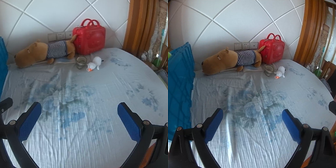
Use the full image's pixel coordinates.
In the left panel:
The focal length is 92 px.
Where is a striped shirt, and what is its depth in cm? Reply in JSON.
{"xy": [57, 49], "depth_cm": 65.6}
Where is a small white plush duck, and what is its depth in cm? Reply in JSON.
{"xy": [95, 63], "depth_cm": 63.7}
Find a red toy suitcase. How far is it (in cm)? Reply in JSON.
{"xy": [88, 41], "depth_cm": 67.8}
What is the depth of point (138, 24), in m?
0.771
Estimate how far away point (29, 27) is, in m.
0.642
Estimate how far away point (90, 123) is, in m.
0.362
